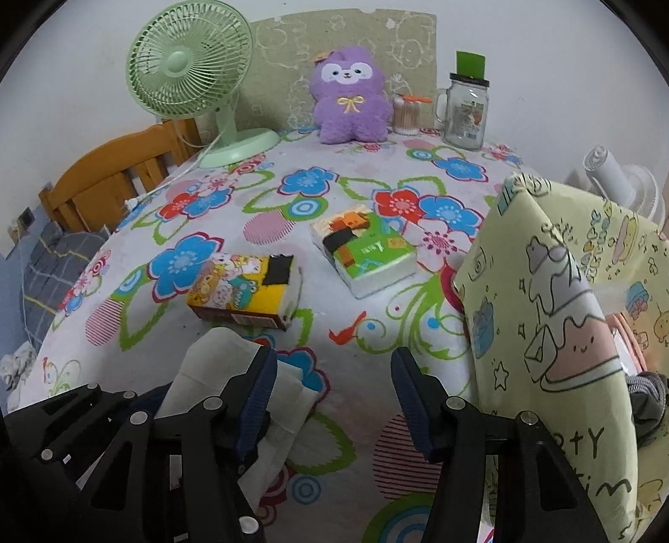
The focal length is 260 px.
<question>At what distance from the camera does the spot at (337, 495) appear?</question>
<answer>9.4 cm</answer>
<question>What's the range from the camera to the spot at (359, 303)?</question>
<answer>17.9 cm</answer>
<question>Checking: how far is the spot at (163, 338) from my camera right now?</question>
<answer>16.7 cm</answer>
